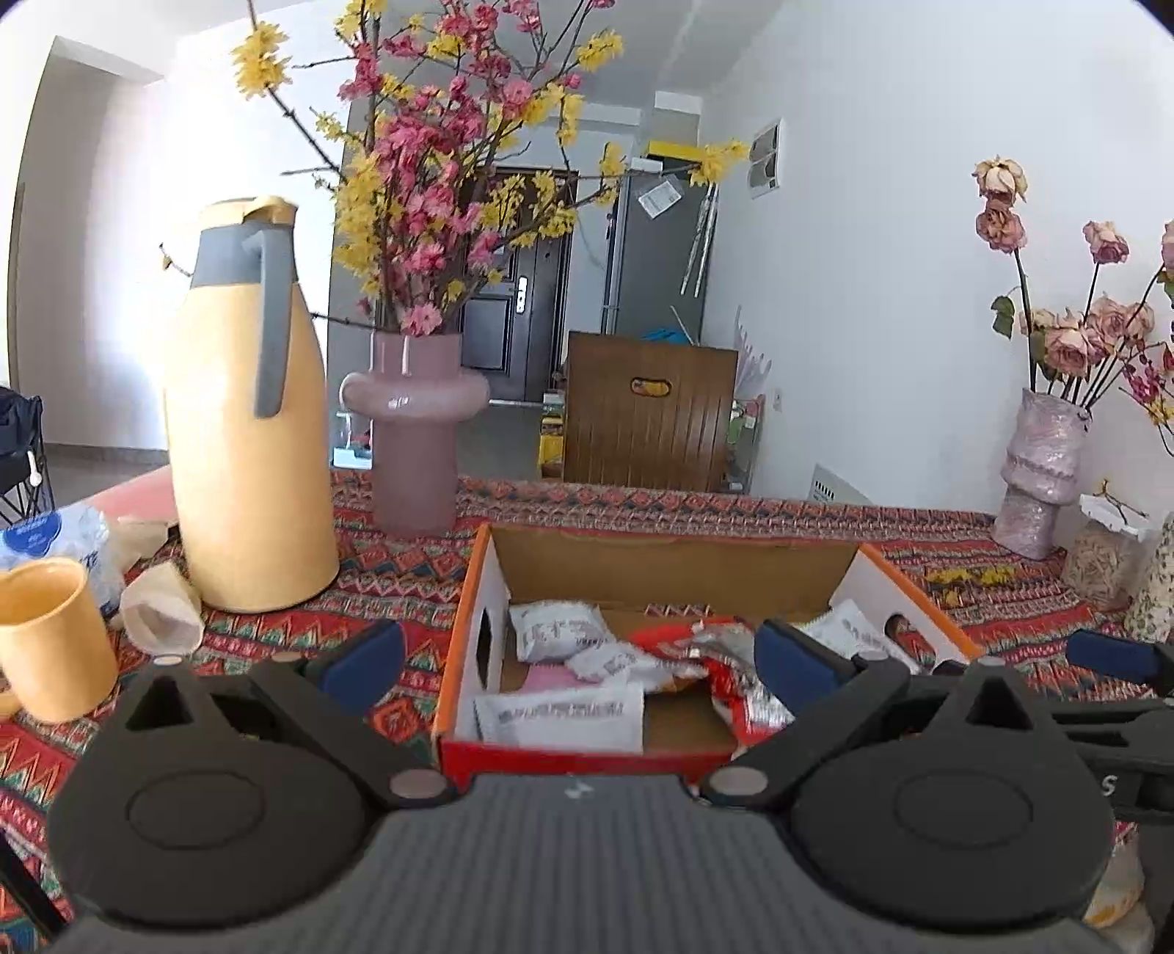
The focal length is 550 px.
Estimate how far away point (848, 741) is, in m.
0.067
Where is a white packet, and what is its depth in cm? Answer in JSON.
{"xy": [552, 630], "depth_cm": 36.0}
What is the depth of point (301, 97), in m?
1.817
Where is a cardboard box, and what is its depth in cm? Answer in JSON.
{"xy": [629, 574], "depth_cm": 43.0}
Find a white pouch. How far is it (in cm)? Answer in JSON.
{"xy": [613, 660], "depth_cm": 32.5}
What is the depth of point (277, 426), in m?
0.338
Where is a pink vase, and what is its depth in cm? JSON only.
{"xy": [417, 392], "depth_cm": 47.7}
